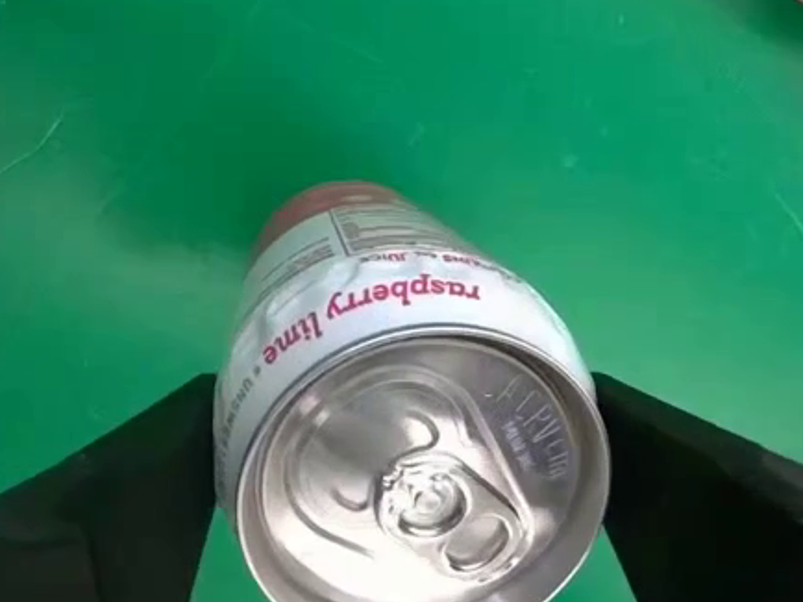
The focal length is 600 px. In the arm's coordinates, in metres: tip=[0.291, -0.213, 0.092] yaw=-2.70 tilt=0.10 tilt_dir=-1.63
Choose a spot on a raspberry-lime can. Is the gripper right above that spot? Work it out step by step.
Raspberry-lime can: at (406, 436)
Where the gripper would land: (413, 403)
Offset right in the picture ≈ -0.004 m
Offset up in the picture ≈ 0.006 m, ignoring height (the point only appears below the landing spot because of the viewpoint)
Picture right, in the arm's axes = (cos(yaw), sin(yaw)) = (cos(-2.70), sin(-2.70)) = (-0.904, -0.427)
Picture up, in the arm's axes = (-sin(yaw), cos(yaw)) = (0.427, -0.904)
Move = offset right × picture right + offset up × picture up = -0.004 × (-0.904, -0.427) + 0.006 × (0.427, -0.904) = (0.006, -0.004) m
Goal = tip + move = (0.291, -0.213) + (0.006, -0.004) = (0.297, -0.217) m
Length of the move = √(0.006² + (-0.004)²) = 0.007 m
Lined up (within 0.02 m)? 0.007 < 0.02, so yes
